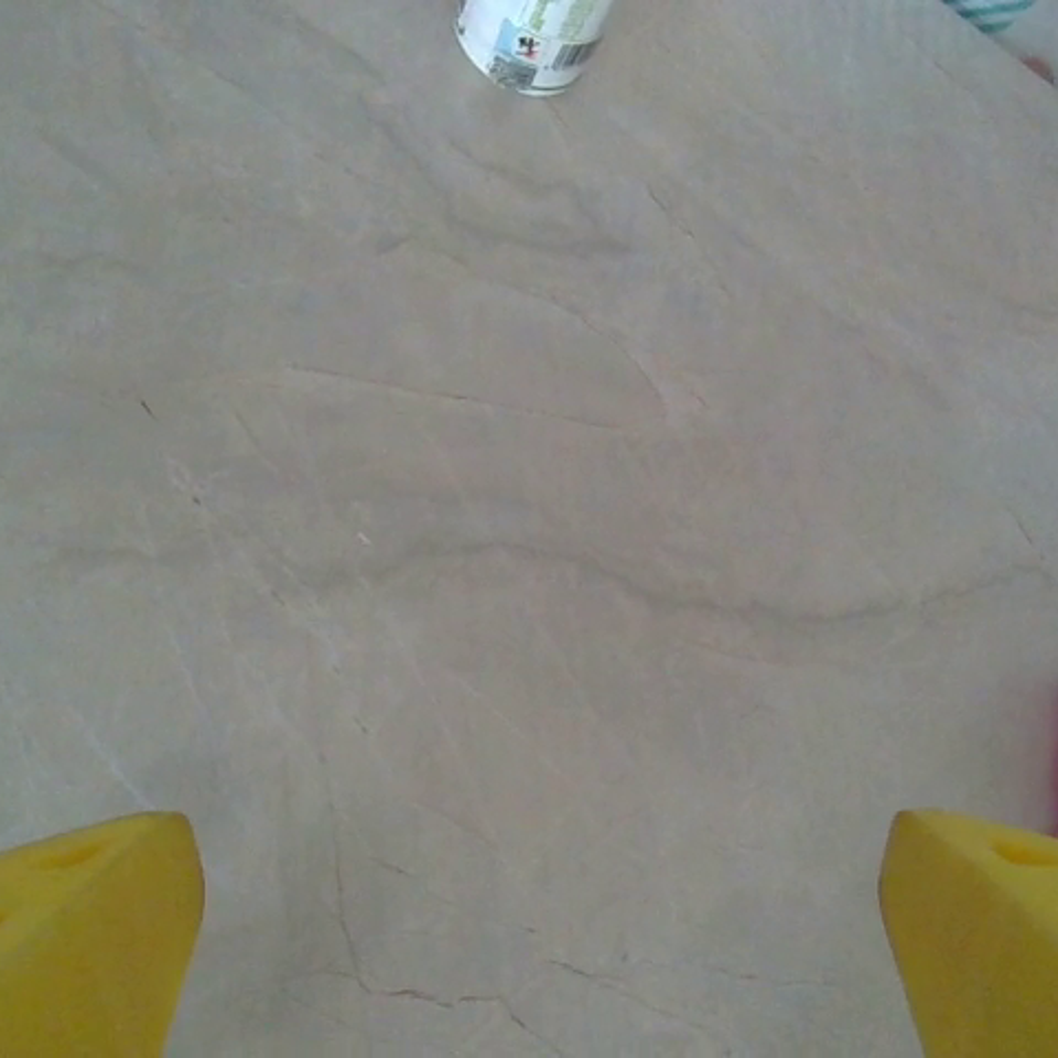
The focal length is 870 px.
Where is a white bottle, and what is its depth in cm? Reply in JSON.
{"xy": [534, 45], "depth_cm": 27.8}
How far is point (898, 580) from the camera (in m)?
0.30
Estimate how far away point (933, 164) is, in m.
0.38
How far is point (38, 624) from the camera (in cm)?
20.0
